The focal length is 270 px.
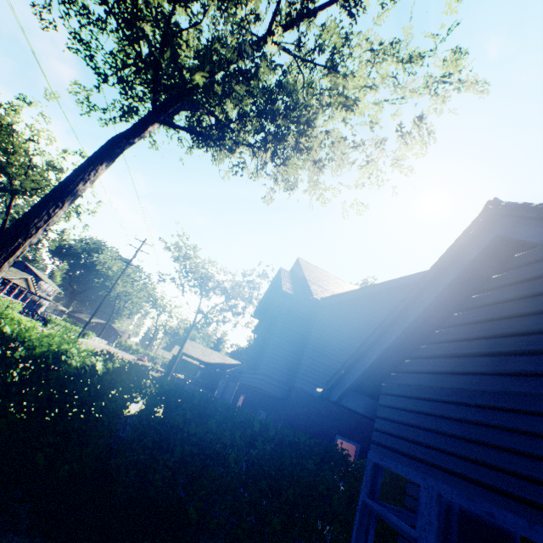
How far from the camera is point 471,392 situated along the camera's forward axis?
9.44 ft

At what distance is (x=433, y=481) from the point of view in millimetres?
2807

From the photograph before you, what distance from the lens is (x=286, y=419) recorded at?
378 inches

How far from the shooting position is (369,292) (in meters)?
11.9

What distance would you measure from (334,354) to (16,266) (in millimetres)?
82995

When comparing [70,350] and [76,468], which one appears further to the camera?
[70,350]

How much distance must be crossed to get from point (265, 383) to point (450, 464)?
8147 millimetres

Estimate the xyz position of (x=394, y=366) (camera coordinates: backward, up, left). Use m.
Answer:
(-4.01, -1.41, -1.82)

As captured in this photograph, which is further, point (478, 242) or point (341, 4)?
point (341, 4)

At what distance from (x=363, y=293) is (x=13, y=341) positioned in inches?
438

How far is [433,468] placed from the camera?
2.87 meters

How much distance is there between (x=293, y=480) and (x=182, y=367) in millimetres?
64321

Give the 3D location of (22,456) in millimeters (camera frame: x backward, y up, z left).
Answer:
(-5016, -3425, 4600)

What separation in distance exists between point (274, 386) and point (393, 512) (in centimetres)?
708

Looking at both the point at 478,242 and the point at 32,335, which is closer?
the point at 478,242

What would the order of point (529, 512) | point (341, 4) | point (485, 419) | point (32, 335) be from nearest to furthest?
1. point (529, 512)
2. point (485, 419)
3. point (32, 335)
4. point (341, 4)

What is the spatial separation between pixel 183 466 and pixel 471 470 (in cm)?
503

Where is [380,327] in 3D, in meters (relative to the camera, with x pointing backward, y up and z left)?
(-3.81, -0.78, -1.53)

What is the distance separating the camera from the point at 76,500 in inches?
184

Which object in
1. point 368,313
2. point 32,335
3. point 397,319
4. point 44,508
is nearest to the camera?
point 397,319

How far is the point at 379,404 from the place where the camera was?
4023mm

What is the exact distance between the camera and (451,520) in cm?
362

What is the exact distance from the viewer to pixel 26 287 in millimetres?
49688
